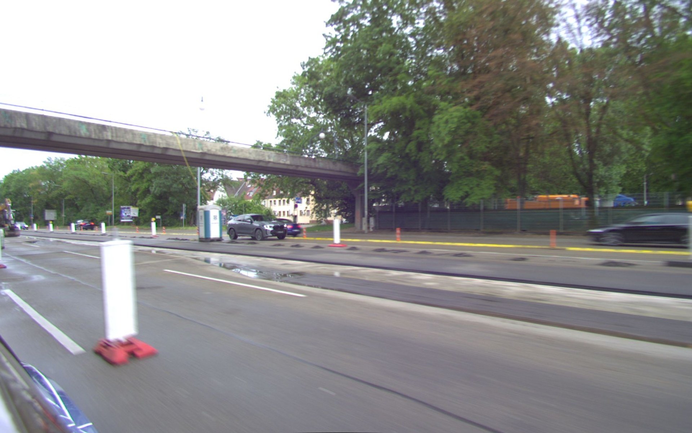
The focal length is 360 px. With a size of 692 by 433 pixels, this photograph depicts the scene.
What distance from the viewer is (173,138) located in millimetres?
18940

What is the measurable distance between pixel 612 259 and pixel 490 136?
18.3 metres

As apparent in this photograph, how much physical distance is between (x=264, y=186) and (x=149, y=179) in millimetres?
27398

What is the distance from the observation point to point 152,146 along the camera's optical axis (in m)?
18.1

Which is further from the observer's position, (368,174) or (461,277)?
(368,174)

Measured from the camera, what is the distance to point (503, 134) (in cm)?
2881

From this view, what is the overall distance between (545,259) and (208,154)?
17435mm

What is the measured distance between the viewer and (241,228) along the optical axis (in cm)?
2363

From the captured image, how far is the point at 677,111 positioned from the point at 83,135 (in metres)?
28.1

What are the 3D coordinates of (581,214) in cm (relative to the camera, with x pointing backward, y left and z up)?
(-2200, -1477, 6)

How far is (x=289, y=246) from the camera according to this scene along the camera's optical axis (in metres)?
17.5

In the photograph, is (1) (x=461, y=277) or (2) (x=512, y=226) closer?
(1) (x=461, y=277)

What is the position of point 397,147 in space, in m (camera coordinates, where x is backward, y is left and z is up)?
(-26.76, -4.22, 4.93)

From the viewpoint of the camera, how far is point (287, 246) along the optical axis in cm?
1755

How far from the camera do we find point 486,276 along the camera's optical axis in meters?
8.35

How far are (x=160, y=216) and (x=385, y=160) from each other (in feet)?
167

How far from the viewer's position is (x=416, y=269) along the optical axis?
9569mm

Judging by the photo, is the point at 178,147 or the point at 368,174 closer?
the point at 178,147

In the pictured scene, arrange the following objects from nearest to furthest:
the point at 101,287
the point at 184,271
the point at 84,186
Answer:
the point at 101,287, the point at 184,271, the point at 84,186

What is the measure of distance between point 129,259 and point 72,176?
232 ft

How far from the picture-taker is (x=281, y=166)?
24.7 meters

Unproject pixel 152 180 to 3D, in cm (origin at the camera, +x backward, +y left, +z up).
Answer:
(-5795, 3038, 546)

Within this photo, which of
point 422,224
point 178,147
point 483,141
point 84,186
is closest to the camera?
point 178,147
